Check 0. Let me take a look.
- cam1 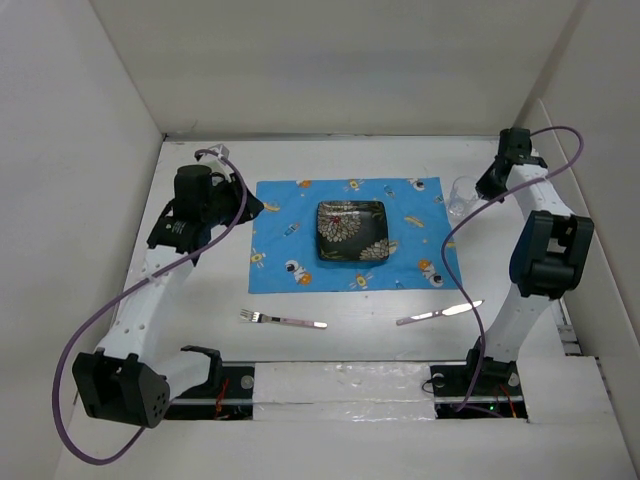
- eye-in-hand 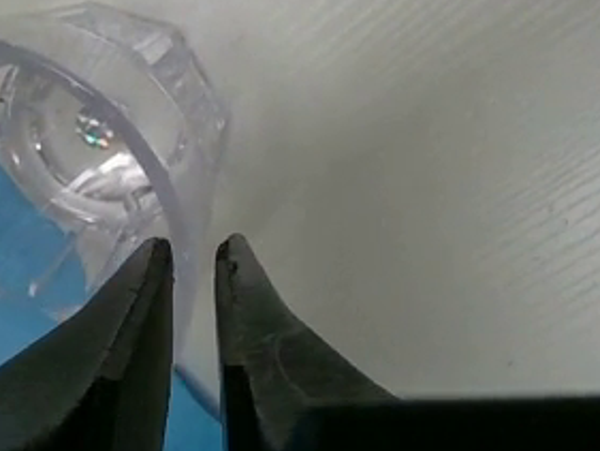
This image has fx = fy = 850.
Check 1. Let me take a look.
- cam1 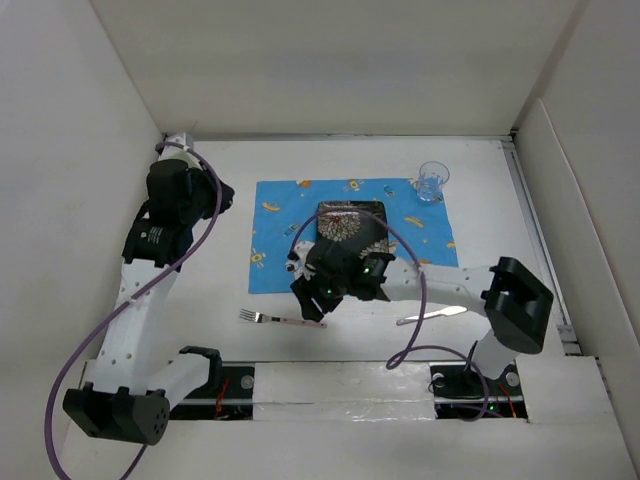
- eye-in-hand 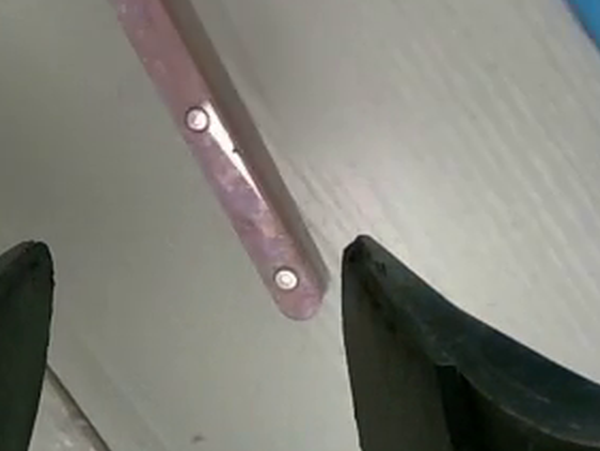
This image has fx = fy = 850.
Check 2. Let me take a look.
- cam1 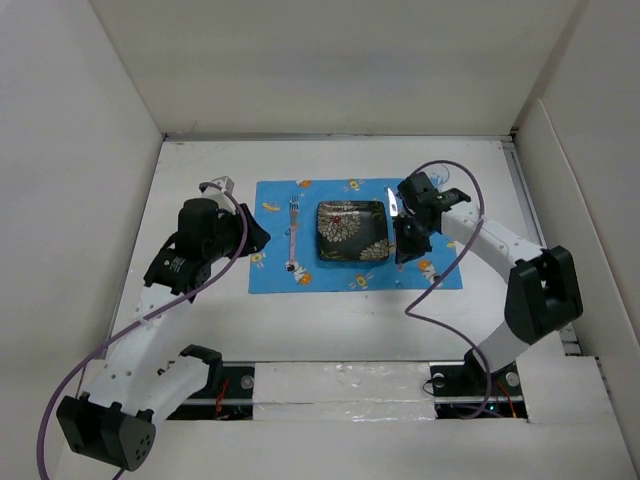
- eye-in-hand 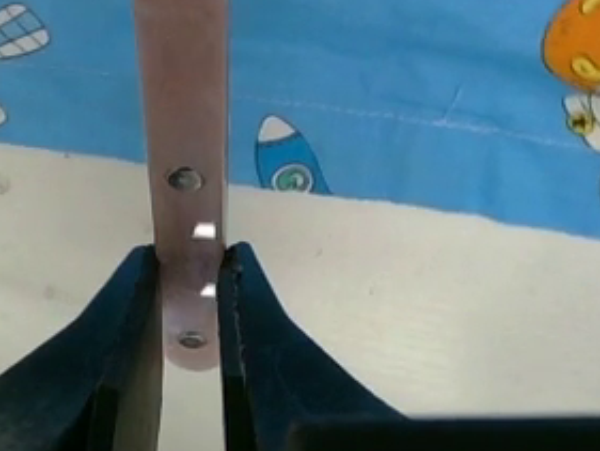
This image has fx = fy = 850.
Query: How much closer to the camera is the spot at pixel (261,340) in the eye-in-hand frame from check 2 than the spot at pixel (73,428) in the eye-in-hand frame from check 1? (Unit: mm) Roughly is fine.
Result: 157 millimetres.
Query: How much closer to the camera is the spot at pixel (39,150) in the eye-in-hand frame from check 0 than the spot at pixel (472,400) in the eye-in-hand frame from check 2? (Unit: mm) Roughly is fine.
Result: 58 millimetres.
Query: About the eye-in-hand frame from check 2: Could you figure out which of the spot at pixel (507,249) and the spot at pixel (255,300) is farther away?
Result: The spot at pixel (507,249).
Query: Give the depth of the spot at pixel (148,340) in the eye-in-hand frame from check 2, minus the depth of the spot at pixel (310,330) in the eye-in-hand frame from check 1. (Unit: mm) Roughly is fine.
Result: -118 millimetres.
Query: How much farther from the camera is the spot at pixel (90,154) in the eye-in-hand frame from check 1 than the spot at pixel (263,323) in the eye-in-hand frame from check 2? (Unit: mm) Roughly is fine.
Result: 118 millimetres.
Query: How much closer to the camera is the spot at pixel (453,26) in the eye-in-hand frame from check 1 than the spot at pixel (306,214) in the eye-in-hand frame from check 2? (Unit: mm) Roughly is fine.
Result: 54 millimetres.
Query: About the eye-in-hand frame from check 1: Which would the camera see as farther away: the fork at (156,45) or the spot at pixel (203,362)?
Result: The spot at pixel (203,362).
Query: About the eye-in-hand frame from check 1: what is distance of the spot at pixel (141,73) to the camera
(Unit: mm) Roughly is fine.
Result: 210 millimetres.
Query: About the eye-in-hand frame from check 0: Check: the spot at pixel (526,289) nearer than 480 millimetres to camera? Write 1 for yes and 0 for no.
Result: 1
